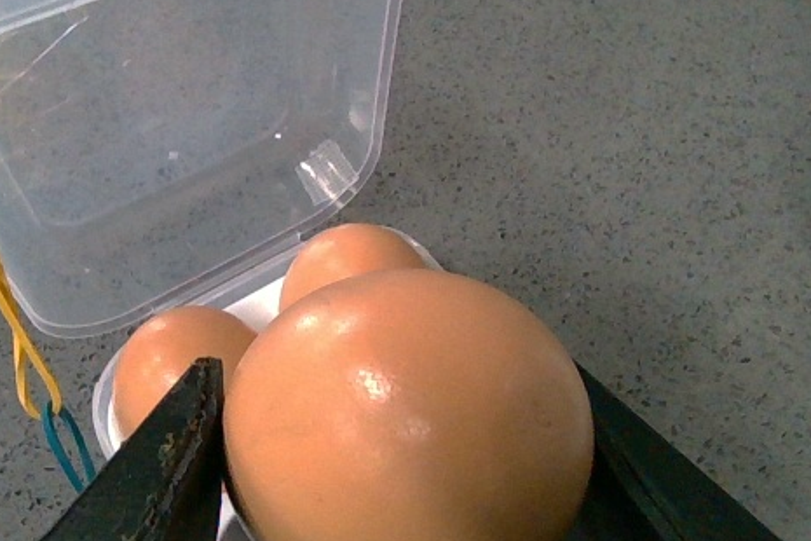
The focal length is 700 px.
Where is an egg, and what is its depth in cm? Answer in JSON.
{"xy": [408, 424], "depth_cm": 7.2}
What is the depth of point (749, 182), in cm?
26.1
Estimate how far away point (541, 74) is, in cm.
31.1
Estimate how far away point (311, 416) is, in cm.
7.5
